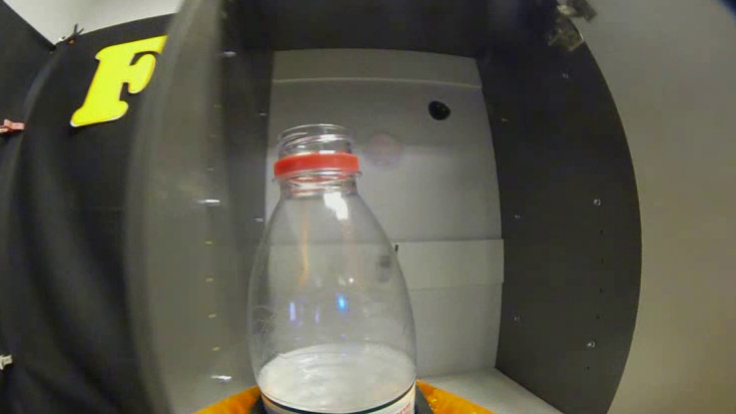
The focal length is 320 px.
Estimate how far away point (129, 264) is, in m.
0.15
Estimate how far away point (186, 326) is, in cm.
18.9
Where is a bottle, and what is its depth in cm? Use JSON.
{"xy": [334, 341], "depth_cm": 9.3}
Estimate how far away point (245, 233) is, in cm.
34.6
